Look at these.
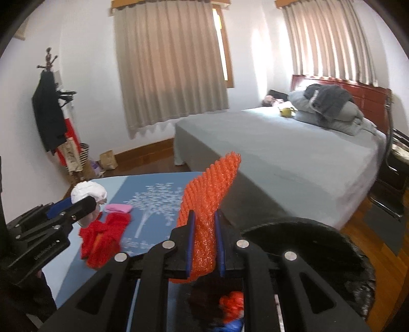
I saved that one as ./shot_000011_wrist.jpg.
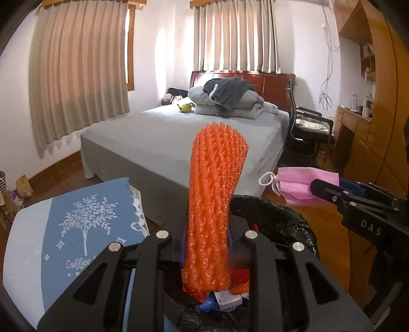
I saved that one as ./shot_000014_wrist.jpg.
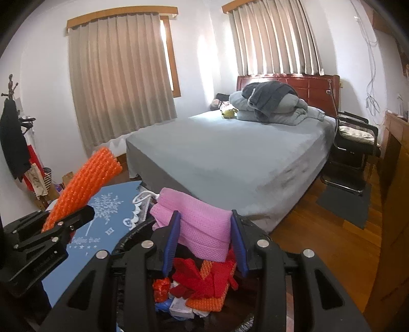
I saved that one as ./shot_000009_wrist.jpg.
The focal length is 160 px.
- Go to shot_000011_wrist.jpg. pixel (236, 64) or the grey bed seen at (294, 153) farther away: pixel (236, 64)
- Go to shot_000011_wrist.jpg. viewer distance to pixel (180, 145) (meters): 1.71
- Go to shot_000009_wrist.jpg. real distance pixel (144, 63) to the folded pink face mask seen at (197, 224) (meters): 2.57
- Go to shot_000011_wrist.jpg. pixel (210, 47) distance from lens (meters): 1.80
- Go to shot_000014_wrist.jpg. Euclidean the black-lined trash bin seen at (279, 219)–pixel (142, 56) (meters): 2.98
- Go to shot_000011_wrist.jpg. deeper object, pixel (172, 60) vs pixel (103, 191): pixel (172, 60)
